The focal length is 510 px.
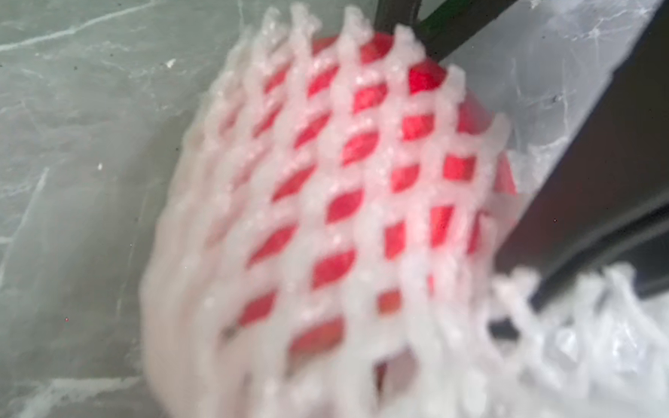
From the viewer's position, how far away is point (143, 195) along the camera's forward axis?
6.11 inches

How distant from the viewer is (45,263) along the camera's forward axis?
15.3 cm

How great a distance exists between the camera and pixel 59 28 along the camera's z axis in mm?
166

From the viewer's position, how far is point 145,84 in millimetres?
162

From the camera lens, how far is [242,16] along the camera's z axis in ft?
0.54

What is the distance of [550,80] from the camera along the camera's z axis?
0.516 feet

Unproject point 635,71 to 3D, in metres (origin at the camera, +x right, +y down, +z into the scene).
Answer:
(0.032, -0.014, 0.050)

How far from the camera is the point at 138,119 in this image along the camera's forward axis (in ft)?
0.52

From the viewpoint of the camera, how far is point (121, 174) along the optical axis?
0.514ft

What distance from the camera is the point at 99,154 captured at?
0.16 m
